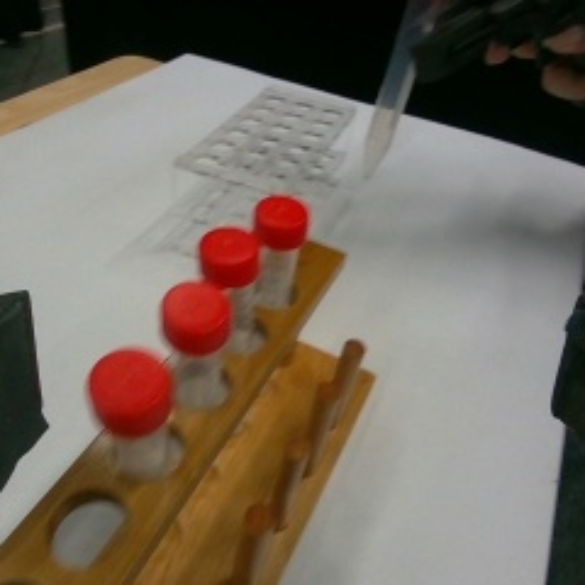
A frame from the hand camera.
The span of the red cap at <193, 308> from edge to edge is 2 centimetres.
